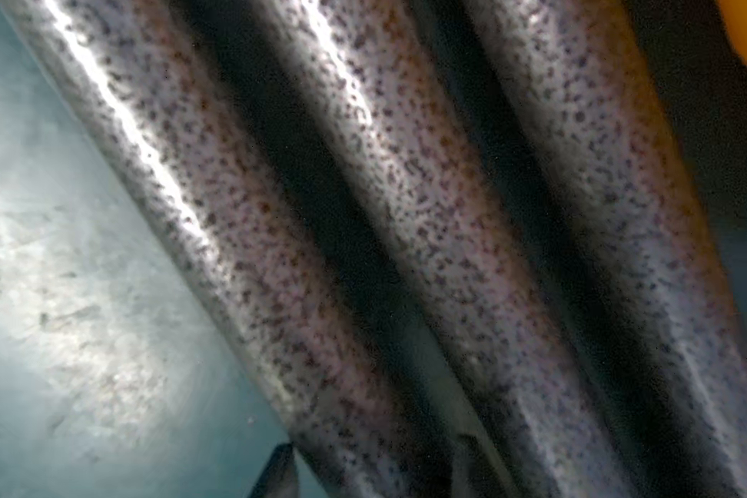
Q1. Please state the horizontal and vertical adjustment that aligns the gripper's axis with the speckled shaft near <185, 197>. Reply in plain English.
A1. 3.2 centimetres to the left and 5.2 centimetres up should do it.

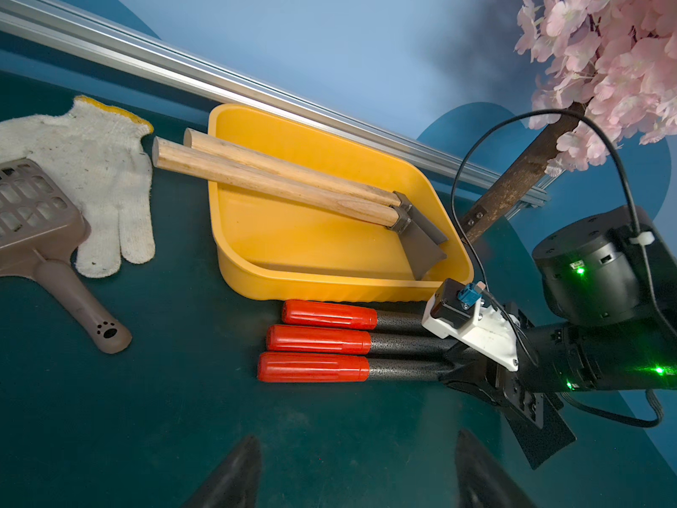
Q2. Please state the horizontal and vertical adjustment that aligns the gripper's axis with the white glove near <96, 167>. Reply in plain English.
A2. 25.9 centimetres to the left and 5.2 centimetres up should do it.

